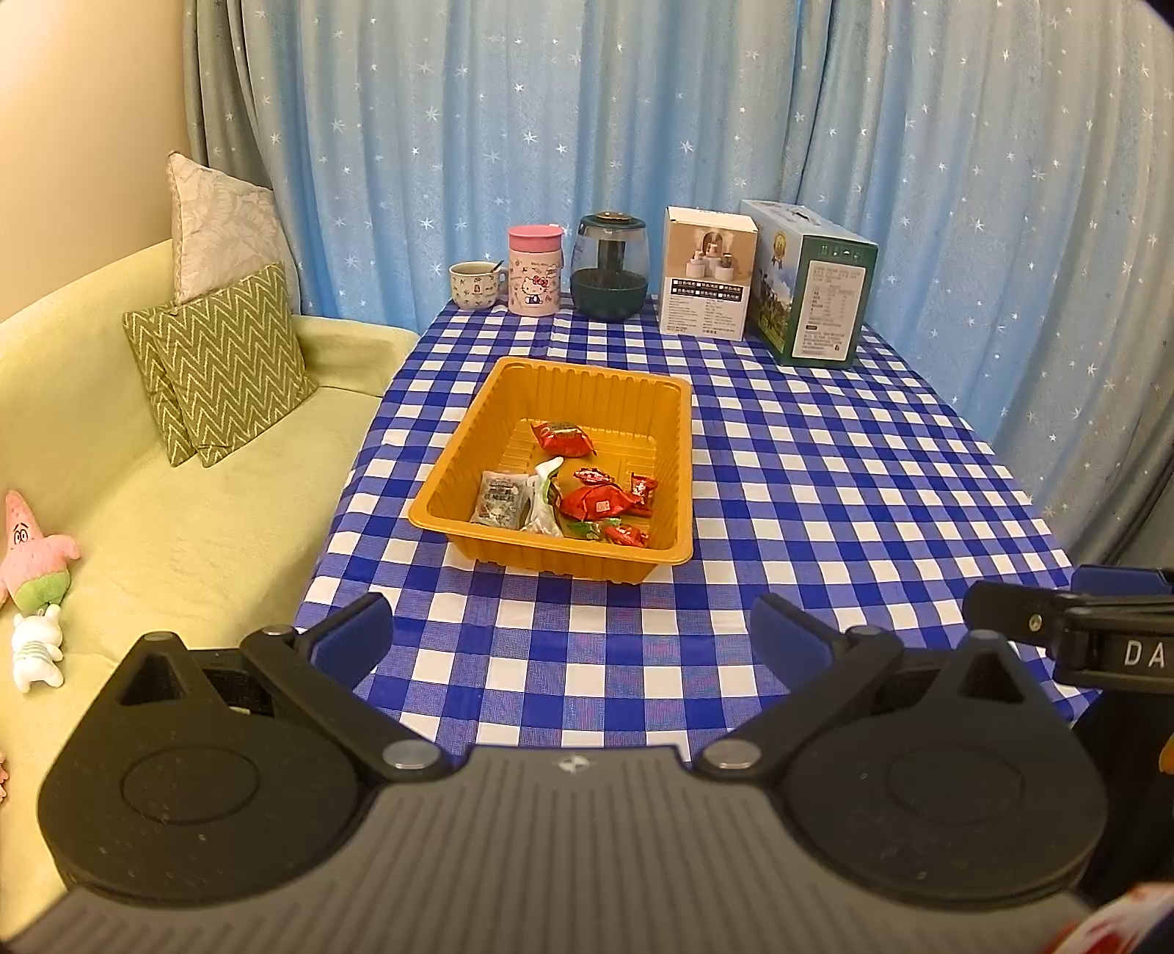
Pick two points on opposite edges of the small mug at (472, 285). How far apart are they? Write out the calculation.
True size ≈ 8.1 cm
Edges: (451, 285), (500, 285)
Size in the image = 500 - 451 = 49 px
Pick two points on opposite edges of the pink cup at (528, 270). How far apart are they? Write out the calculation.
True size ≈ 8.4 cm
Edges: (508, 270), (560, 270)
Size in the image = 560 - 508 = 52 px
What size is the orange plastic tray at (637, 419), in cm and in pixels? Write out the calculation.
True size ≈ 21.4 cm
Edges: (441, 455), (691, 484)
Size in the image = sqrt((691 - 441)^2 + (484 - 455)^2) = 252 px
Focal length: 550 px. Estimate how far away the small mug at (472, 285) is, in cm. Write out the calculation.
Depth = focal length * true size / size in the image = 550 * 8.1 / 49 = 90.9 cm
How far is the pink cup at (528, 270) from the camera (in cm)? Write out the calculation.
Depth = focal length * true size / size in the image = 550 * 8.4 / 52 = 88.8 cm
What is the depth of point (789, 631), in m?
0.108
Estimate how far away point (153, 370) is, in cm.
96.2
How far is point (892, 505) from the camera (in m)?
0.525
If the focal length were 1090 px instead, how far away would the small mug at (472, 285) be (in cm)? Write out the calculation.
Depth = focal length * true size / size in the image = 1090 * 8.1 / 49 = 180.2 cm
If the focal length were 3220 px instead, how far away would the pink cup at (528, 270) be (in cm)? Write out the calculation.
Depth = focal length * true size / size in the image = 3220 * 8.4 / 52 = 520.2 cm
